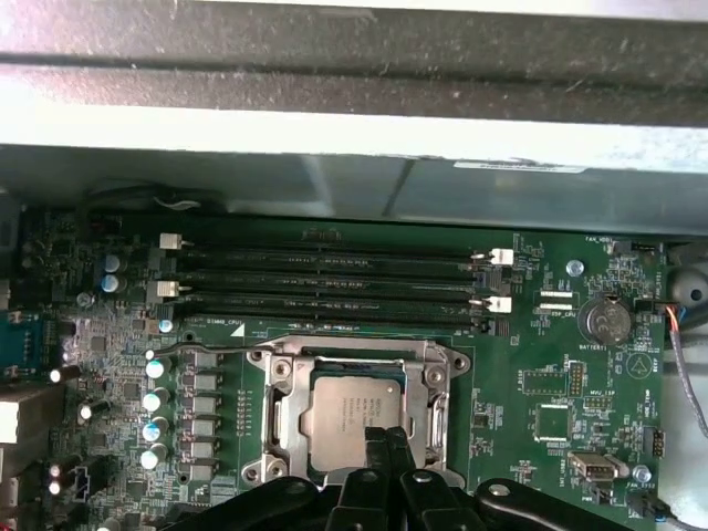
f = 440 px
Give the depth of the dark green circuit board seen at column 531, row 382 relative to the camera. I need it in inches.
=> 8.0 inches.
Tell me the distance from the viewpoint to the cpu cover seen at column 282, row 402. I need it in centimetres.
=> 19.5 centimetres.
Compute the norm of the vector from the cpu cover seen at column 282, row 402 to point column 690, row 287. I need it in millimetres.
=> 209 millimetres.
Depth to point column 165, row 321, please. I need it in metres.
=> 0.196 metres.
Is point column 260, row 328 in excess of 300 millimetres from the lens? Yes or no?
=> No.
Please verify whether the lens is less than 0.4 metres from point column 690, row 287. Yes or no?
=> Yes.
